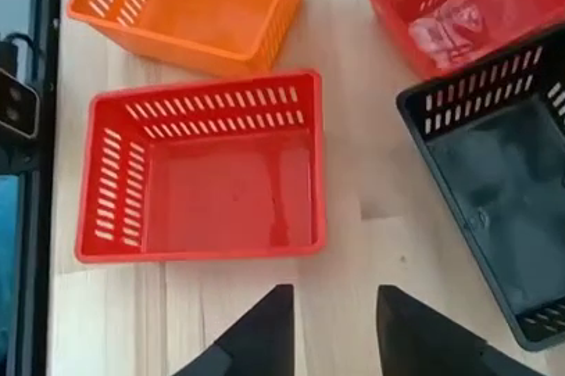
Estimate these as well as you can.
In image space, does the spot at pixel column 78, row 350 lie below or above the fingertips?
Below
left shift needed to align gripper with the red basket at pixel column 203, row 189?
Yes
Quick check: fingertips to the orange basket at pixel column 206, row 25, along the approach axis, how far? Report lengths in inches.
12.0 inches
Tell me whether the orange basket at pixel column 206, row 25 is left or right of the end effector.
Left
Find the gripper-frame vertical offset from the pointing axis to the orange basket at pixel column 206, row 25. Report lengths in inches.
Up by 3.3 inches
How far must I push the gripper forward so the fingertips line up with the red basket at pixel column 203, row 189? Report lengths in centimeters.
22.3 centimeters
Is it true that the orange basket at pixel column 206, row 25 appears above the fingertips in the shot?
Yes
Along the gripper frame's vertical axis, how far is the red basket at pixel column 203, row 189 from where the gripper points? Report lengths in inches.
Down by 1.3 inches
